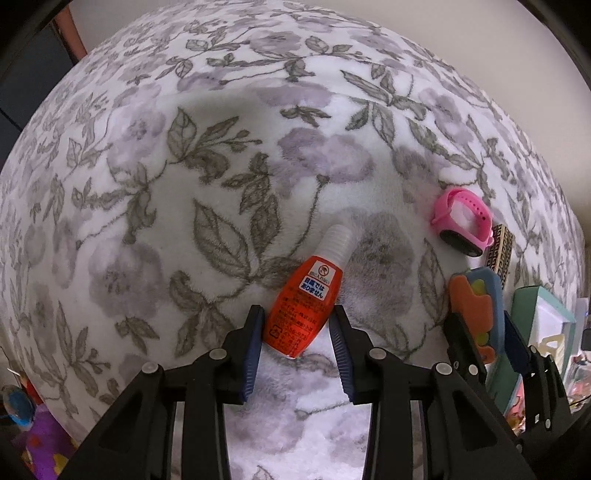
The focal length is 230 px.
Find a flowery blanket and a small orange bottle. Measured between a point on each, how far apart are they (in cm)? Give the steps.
Flowery blanket: pixel (194, 159), depth ≈ 13.6 cm
Small orange bottle: pixel (304, 304), depth ≈ 10.4 cm
Offset in the image plane ≈ 11.6 cm
Depth offset = 13.6 - 10.4 = 3.2 cm
Total distance = sqrt(offset in the image plane^2 + depth offset^2) = sqrt(11.6^2 + 3.2^2) = 12.0 cm
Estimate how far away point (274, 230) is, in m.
0.13
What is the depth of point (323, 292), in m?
0.11
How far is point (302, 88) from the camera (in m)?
0.15
